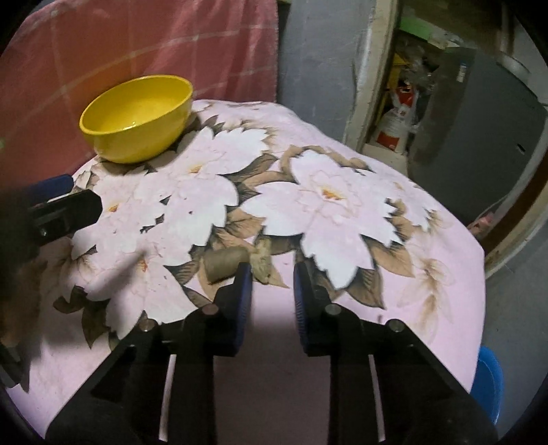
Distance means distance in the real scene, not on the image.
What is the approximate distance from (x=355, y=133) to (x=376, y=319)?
54.0 cm

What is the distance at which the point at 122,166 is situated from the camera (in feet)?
0.625

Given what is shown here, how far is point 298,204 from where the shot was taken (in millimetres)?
147

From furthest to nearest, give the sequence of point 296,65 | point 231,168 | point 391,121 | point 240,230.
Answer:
point 391,121 > point 296,65 > point 231,168 > point 240,230

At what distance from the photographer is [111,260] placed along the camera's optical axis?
123mm

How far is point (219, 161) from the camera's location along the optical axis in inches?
7.18

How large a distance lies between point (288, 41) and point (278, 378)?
2.088ft

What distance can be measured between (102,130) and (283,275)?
0.275 meters

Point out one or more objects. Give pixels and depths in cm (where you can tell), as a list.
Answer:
- blue bin [490,383]
- crumpled brown scrap [262,264]: 13.1 cm

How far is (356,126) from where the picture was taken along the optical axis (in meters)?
0.502

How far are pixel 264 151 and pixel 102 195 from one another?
0.548ft

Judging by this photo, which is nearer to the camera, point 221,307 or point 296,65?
point 221,307

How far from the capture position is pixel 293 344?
0.099 metres

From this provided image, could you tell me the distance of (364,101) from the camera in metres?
0.440

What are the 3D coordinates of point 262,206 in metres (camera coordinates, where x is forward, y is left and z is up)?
(0.152, 0.006, 0.008)

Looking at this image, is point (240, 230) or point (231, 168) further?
point (231, 168)

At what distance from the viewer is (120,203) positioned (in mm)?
159

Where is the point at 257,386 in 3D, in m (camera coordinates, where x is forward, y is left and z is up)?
(0.083, 0.006, -0.087)
